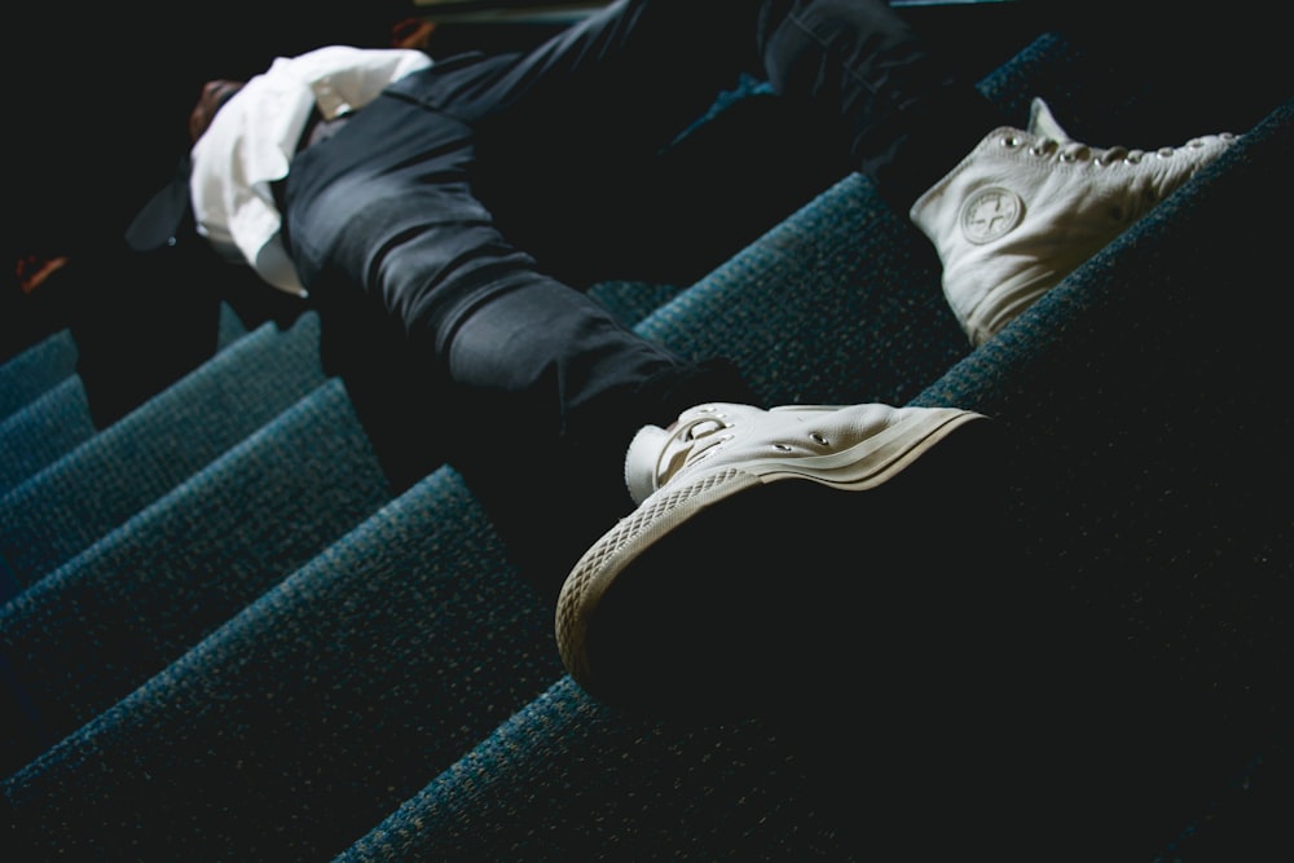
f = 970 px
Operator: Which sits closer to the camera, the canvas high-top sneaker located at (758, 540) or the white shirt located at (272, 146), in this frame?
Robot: The canvas high-top sneaker.
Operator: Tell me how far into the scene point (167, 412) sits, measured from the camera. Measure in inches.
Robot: 58.0in.
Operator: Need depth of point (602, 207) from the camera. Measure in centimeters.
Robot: 142.1cm.
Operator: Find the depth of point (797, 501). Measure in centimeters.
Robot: 66.7cm.
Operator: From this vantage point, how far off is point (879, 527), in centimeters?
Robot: 69.6cm.
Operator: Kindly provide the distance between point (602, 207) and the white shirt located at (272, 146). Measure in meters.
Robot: 0.477m.
